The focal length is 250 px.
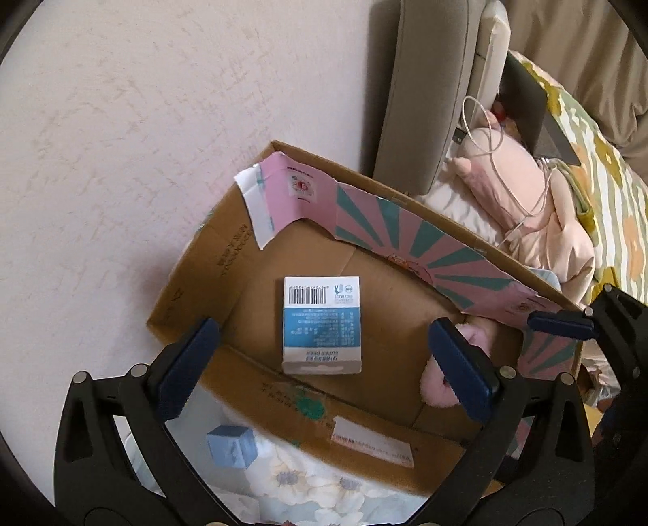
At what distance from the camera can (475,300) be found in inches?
8.04

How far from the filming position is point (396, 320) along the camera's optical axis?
0.242m

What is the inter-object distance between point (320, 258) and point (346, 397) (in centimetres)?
14.9

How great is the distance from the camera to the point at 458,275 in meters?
0.199

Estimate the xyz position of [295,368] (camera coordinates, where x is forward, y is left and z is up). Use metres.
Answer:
(0.220, 0.027, -0.104)

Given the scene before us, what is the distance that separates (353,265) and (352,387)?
0.128m

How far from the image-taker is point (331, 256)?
0.883ft

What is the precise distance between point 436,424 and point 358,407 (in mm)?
90

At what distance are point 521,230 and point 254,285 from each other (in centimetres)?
57.9

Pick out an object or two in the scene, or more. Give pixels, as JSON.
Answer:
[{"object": "carton", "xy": [190, 291]}, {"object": "floral cloth", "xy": [324, 486]}, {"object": "blue cube", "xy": [230, 446]}, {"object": "blue-white box", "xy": [321, 323]}]

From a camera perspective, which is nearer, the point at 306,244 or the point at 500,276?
the point at 500,276

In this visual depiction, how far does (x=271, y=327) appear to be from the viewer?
9.79 inches

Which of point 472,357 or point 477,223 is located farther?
point 477,223

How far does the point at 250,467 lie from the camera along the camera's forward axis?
0.199m

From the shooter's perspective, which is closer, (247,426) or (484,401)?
(484,401)

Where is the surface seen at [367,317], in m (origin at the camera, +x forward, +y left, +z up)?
(0.246, -0.044, -0.059)

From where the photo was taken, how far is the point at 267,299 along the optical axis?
0.259 meters

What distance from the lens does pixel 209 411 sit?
0.731ft
